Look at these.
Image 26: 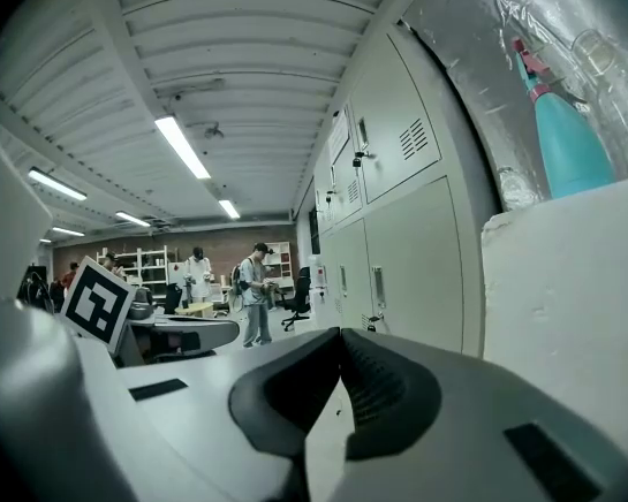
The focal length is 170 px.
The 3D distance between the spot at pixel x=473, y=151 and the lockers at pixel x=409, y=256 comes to 22.9 centimetres.
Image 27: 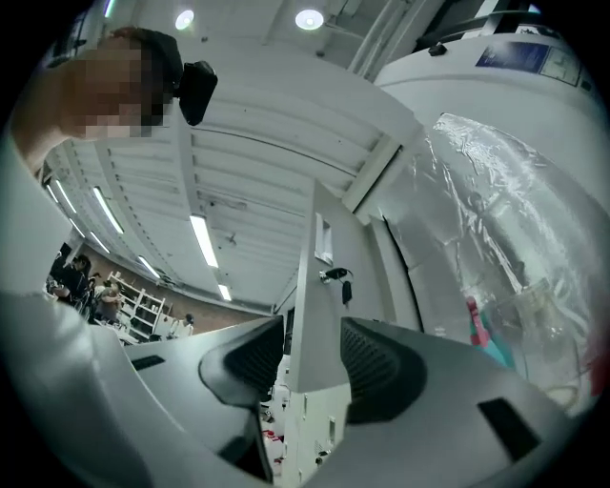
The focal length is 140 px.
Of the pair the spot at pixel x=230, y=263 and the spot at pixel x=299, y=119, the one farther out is the spot at pixel x=230, y=263.
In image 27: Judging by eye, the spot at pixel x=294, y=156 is 133.3 centimetres from the camera.
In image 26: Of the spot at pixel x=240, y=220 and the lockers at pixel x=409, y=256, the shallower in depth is the lockers at pixel x=409, y=256.
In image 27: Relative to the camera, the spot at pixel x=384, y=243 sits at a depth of 41.5 centimetres.
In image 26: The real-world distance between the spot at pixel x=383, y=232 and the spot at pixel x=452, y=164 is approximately 22.8 centimetres.
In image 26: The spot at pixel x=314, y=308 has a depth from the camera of 234.0 centimetres.
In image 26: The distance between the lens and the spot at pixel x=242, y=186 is 352.7 centimetres.
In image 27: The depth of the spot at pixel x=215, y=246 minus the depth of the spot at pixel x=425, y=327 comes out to 233.3 centimetres.
